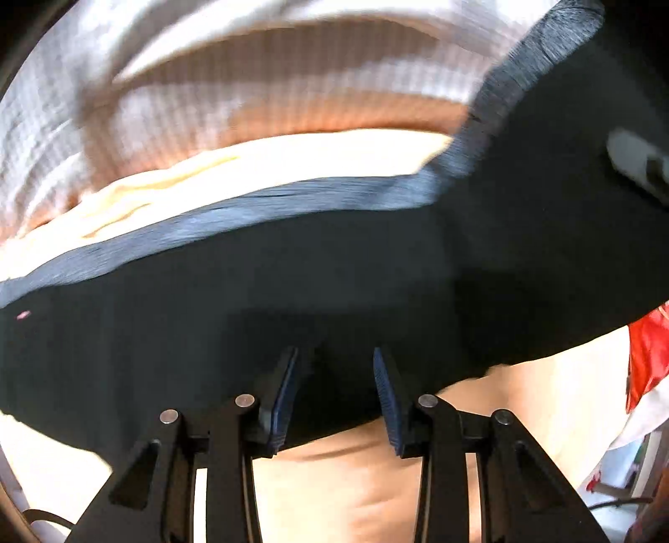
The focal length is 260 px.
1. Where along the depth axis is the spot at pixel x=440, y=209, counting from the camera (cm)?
16.0
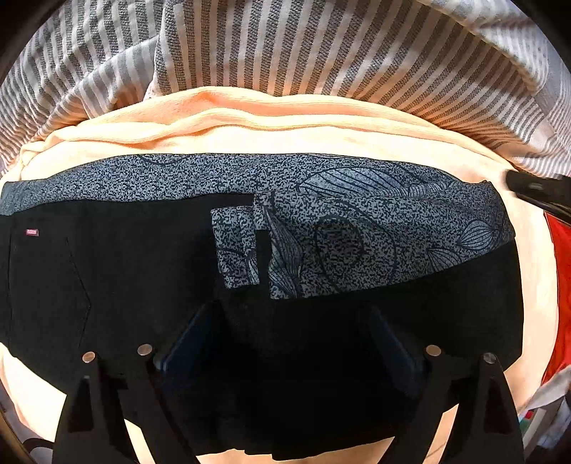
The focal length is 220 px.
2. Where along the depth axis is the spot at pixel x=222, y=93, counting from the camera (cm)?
13.7
